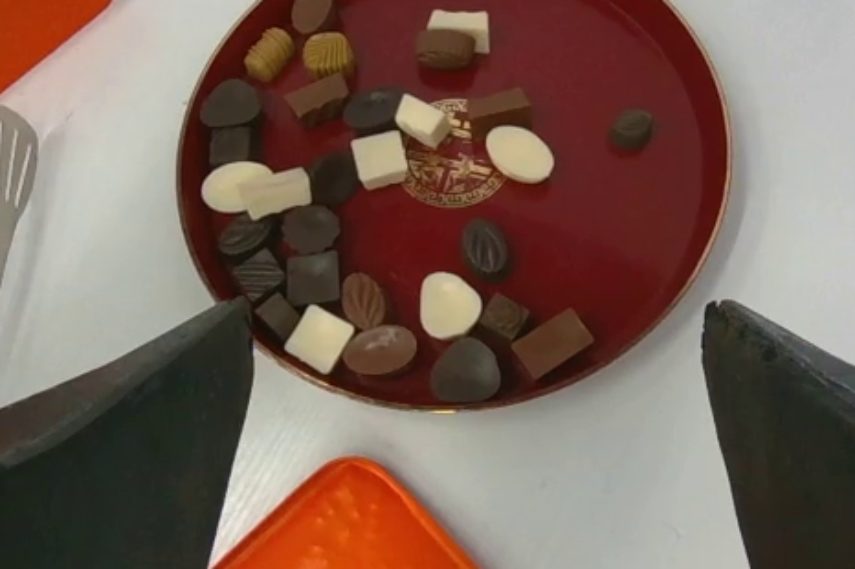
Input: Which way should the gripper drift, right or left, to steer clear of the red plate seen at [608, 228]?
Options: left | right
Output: left
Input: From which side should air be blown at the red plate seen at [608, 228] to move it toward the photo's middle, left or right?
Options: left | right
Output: right
